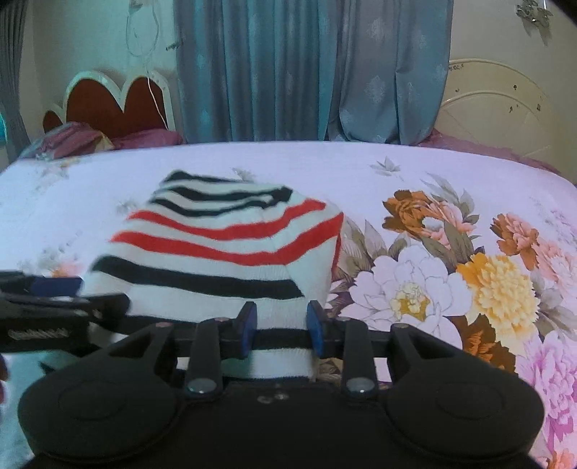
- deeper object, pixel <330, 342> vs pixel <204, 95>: pixel <204, 95>
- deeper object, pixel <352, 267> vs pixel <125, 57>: pixel <125, 57>
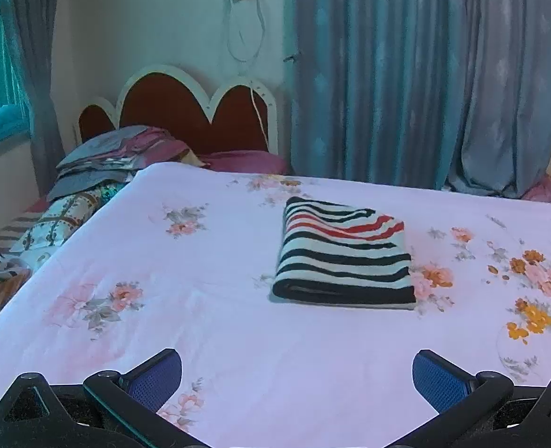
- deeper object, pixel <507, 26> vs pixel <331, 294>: pixel <507, 26>
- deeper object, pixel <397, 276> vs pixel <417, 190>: pixel <417, 190>
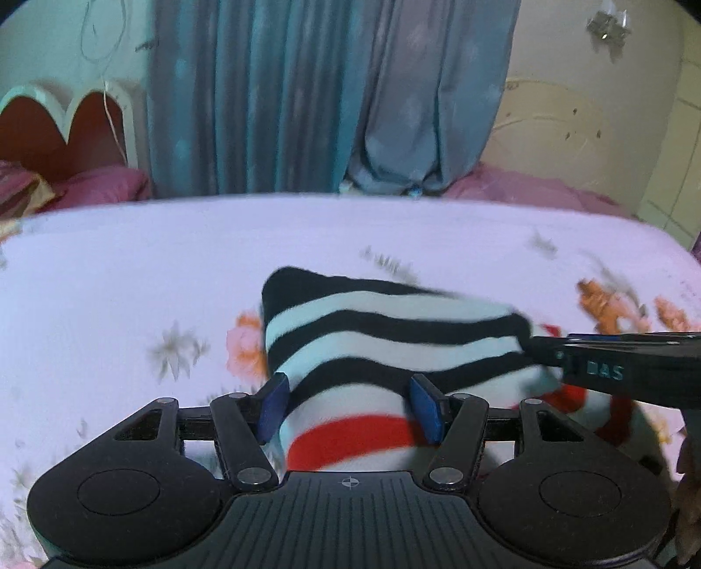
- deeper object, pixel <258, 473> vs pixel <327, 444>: pixel <327, 444>
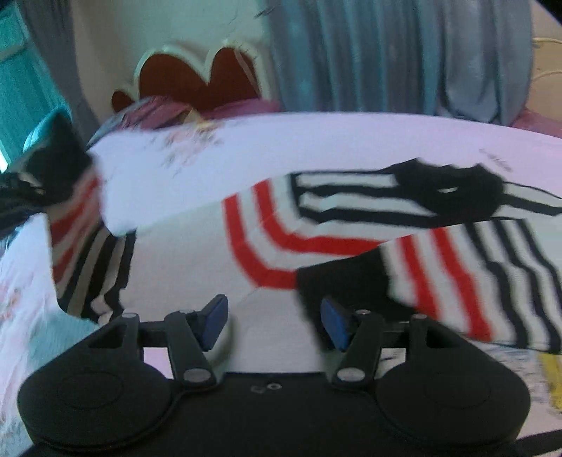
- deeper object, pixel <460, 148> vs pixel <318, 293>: pixel <460, 148>
